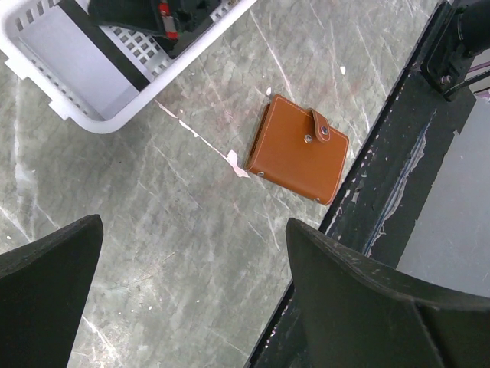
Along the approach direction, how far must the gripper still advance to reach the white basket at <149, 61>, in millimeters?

Estimated 175 mm.

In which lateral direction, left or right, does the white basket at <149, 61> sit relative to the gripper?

I'm going with left.

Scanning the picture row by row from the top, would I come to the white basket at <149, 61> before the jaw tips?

Yes.

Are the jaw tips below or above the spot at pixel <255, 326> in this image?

In the image, the jaw tips are above the spot at pixel <255, 326>.

